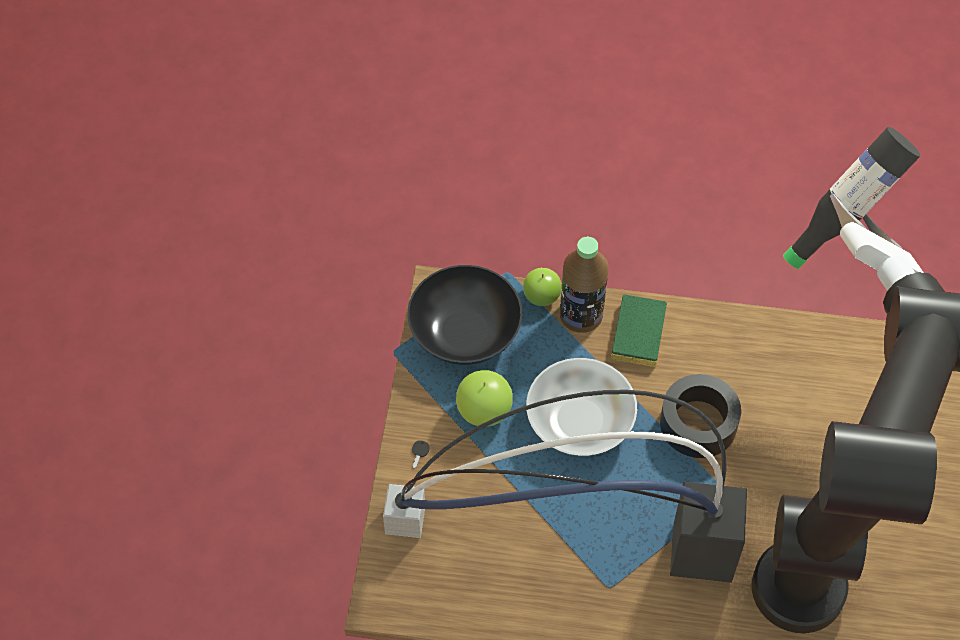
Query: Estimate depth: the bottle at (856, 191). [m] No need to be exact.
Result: ~2.3 meters.
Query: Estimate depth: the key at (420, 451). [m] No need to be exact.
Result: ~2.5 meters.
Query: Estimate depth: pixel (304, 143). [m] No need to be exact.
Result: ~3.7 meters.
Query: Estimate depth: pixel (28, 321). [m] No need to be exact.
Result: ~3.4 meters.
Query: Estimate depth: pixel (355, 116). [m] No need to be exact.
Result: ~3.7 meters.
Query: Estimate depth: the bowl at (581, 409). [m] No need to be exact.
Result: ~2.5 meters.
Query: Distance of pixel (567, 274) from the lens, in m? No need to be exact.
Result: ~2.5 meters.
